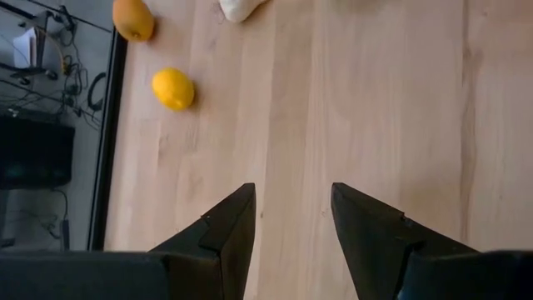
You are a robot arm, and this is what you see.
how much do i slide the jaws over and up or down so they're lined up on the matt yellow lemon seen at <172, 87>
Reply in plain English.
The offset is 135mm to the left and 16mm up.
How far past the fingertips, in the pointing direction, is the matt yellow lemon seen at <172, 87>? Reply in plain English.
Something like 258mm.
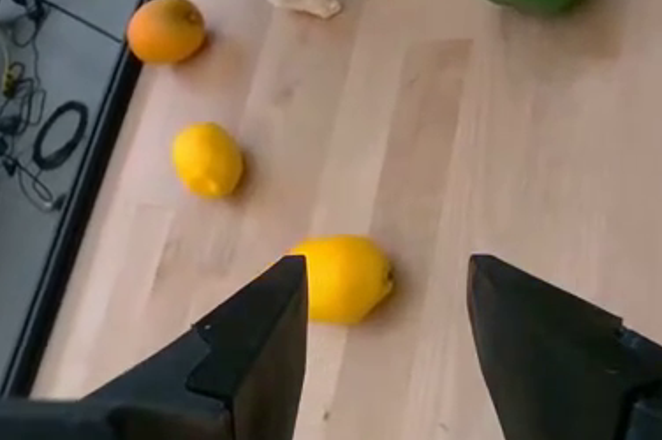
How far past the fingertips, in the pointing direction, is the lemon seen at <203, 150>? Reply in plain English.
Something like 309mm.
